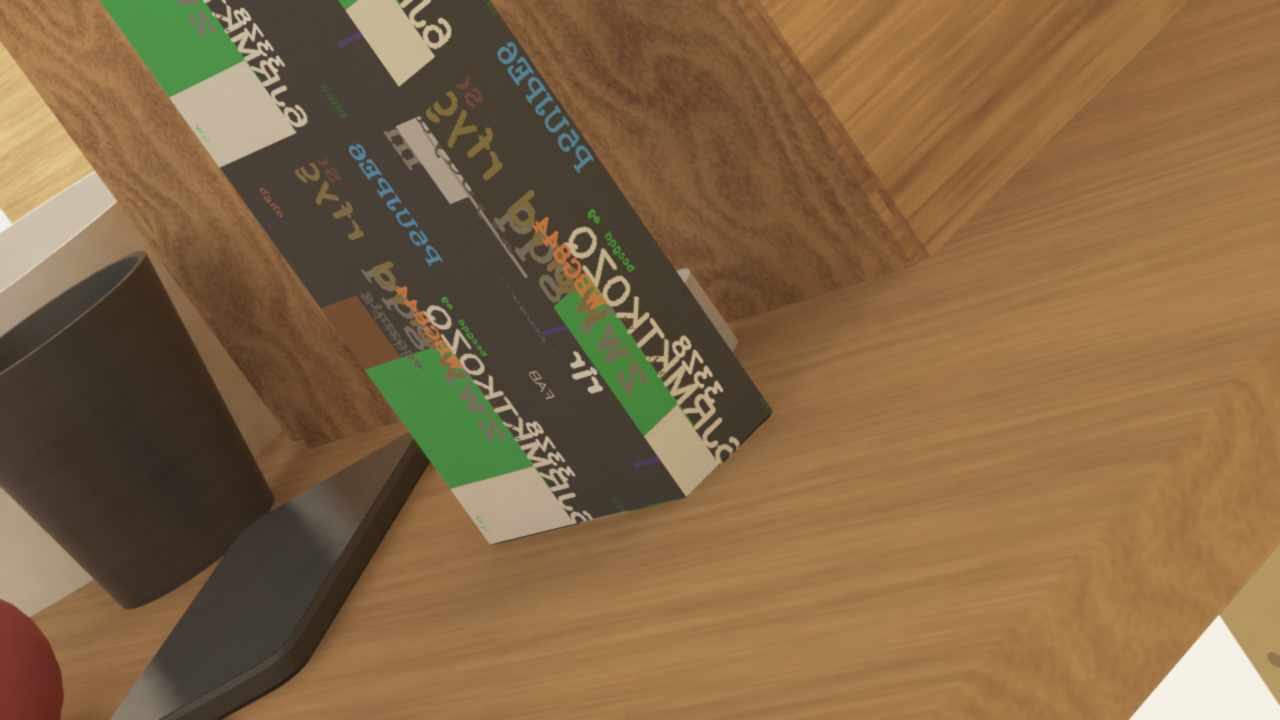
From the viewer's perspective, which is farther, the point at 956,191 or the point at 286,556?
the point at 286,556

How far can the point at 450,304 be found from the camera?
2.887 ft

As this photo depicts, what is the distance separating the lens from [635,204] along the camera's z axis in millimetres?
984

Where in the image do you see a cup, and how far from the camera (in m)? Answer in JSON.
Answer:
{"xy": [123, 436], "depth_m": 1.099}

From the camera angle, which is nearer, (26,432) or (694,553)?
(694,553)

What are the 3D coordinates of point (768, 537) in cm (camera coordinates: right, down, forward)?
(2.8, 3.9, 80.1)

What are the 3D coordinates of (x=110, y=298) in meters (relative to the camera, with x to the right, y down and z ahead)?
(-0.158, -0.018, 1.096)

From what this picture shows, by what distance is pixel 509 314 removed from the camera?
0.866m

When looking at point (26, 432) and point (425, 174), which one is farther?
point (26, 432)

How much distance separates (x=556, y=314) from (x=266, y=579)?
19.7cm

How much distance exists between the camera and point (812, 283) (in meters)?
0.955

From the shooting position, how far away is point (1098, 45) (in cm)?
96.7

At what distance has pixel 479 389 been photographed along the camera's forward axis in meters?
0.894

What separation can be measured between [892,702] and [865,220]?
0.274 meters

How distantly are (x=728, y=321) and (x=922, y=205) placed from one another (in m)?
0.085

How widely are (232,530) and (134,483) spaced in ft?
0.115

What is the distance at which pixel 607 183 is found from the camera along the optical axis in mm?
867

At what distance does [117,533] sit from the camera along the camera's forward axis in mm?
1109
